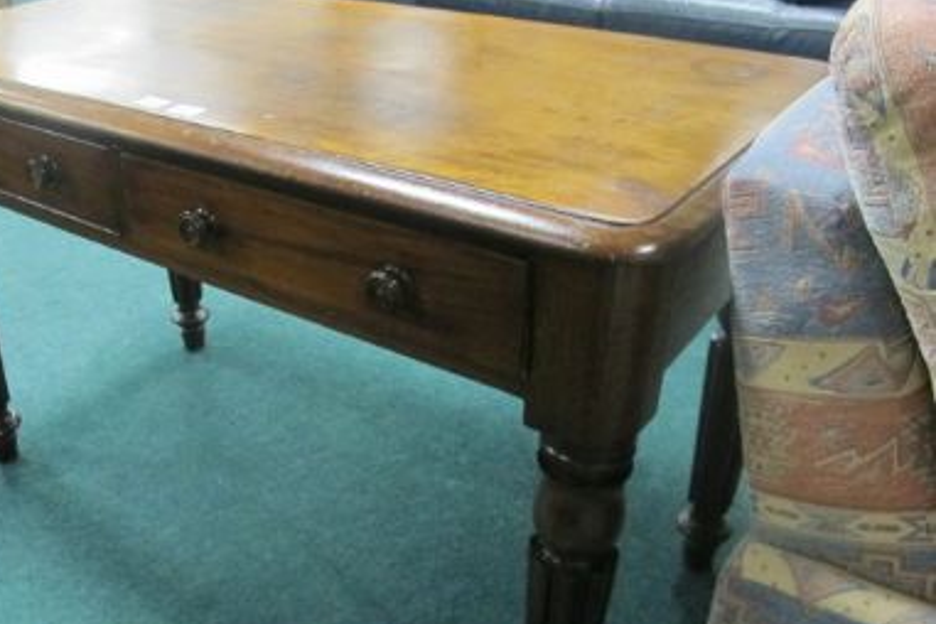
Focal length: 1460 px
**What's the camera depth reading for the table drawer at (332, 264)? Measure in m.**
1.67

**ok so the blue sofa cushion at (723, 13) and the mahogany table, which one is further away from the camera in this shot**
blue sofa cushion

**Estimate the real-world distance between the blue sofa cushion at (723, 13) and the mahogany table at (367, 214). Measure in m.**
1.93

